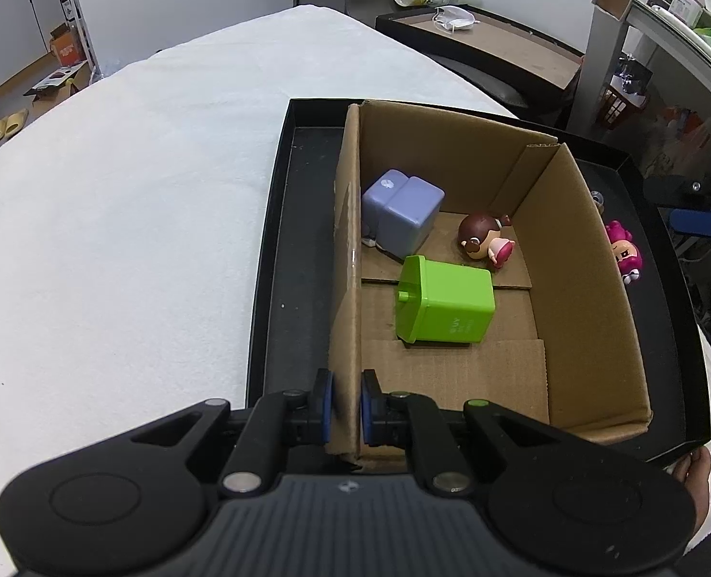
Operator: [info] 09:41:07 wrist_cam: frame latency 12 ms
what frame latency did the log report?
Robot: 12 ms
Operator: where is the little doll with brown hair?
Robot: it's inside the cardboard box, next to the purple toy bin.
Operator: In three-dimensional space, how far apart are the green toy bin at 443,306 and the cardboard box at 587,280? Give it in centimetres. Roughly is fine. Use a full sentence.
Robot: Between the green toy bin at 443,306 and the cardboard box at 587,280, the distance is 9 centimetres.
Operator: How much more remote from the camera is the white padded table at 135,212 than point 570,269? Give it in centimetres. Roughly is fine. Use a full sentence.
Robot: How much farther the white padded table at 135,212 is than point 570,269 from the camera: 7 centimetres.
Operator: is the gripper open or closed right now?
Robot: slightly open, around the box's edge
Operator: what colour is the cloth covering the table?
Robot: the cloth on the table is white.
